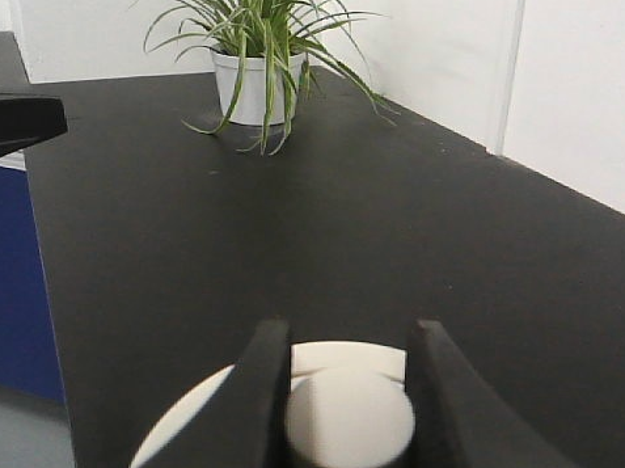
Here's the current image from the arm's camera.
- distance camera the spot at pixel (87, 210)
Round it.
- 0.85 meters.
- Tell me the distance from the camera to the spot at pixel (257, 165). Round it.
- Depth: 1.01 meters.
- Estimate the camera's range to the spot at pixel (194, 363). Round it.
- It's roughly 0.58 meters from the lens.
- In this picture, how far from the camera is the spot at pixel (228, 282)? Round it.
- 0.70 meters, roughly.
- distance from the spot at pixel (257, 165) to the spot at pixel (87, 210)? Round it.
- 0.27 meters
- Between the spot at pixel (353, 376) and the spot at pixel (22, 28), which is further from where the shot was taken?
- I'd go with the spot at pixel (22, 28).
- What distance is there between the spot at pixel (228, 282) and the spot at pixel (288, 8)? Round it.
- approx 0.62 meters
- What distance is the spot at pixel (288, 8) from the camera at? Round it.
- Around 1.13 meters.
